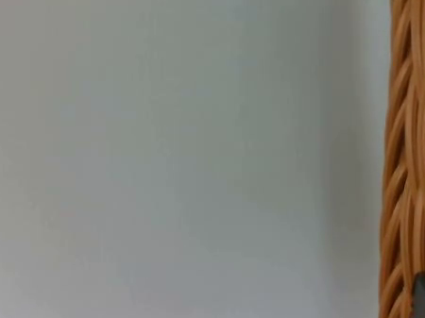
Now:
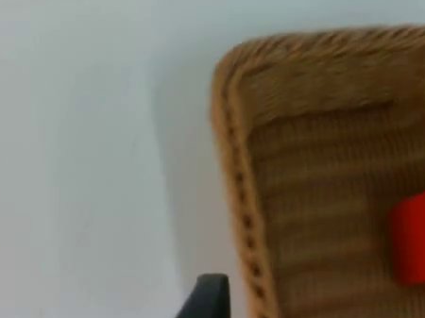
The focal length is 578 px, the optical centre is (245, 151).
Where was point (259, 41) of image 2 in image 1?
out of view
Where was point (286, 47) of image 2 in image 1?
out of view
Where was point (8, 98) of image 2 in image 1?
out of view
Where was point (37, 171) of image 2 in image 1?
out of view
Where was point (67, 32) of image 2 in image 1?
out of view
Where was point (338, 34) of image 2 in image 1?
out of view
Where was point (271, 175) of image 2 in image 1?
out of view
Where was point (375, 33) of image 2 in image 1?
out of view
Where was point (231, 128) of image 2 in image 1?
out of view
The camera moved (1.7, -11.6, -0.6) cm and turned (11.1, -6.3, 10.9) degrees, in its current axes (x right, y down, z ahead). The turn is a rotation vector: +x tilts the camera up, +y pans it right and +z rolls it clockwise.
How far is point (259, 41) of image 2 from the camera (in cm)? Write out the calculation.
Match in image 1: out of view, so can't triangulate
Depth by eye ~ 33.0 cm
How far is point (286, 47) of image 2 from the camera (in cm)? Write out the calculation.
Match in image 1: out of view, so can't triangulate
Depth by eye ~ 33.5 cm
